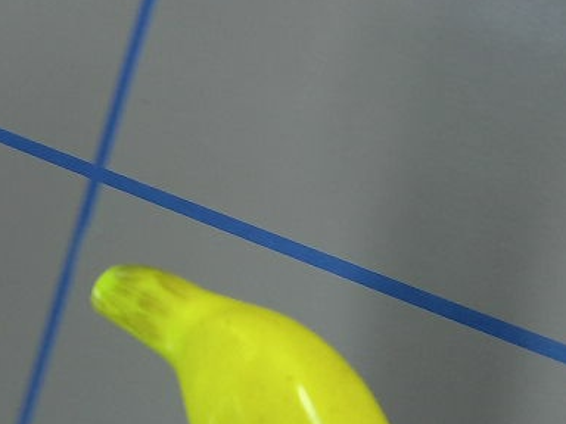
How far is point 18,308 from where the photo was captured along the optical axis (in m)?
0.47

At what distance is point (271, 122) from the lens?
1.367 ft

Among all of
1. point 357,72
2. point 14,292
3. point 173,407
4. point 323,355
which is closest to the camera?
point 323,355

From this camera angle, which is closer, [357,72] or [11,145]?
[357,72]

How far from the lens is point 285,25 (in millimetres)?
414

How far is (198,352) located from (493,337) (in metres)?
0.25

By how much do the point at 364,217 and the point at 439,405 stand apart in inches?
4.51

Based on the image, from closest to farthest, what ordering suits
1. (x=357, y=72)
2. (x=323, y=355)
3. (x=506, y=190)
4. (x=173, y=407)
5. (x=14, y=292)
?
(x=323, y=355) → (x=506, y=190) → (x=357, y=72) → (x=173, y=407) → (x=14, y=292)

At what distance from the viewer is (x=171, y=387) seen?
0.44 m

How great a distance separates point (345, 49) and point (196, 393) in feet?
0.92

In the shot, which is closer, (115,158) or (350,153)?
(350,153)

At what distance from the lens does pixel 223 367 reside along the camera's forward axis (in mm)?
164

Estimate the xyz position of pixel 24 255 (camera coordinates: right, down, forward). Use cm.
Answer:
(-17.9, 3.0, 47.1)

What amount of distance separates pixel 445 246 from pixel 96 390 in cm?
24.7

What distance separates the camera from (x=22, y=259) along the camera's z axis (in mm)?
471

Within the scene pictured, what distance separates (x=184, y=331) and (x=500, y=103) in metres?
0.27

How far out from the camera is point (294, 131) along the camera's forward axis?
0.41 metres

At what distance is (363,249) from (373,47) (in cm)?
11.9

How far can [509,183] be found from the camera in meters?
0.38

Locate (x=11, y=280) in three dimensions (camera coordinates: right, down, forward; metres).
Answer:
(-0.190, 0.048, 0.474)

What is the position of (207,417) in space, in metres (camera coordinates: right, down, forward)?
(-0.018, 0.049, 0.163)

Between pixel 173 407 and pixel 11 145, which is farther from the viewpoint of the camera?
pixel 11 145

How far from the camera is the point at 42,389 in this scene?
46.6 cm
